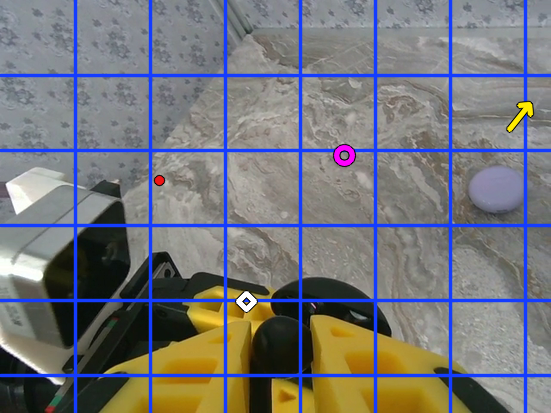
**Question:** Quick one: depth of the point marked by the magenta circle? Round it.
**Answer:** 18 in.

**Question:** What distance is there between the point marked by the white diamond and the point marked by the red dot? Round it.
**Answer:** 21 in.

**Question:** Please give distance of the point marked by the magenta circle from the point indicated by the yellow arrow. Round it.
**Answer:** 8 in.

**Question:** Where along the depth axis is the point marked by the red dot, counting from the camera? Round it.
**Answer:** 25 in.

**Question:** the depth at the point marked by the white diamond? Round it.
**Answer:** 6 in.

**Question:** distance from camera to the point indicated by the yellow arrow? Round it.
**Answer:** 15 in.

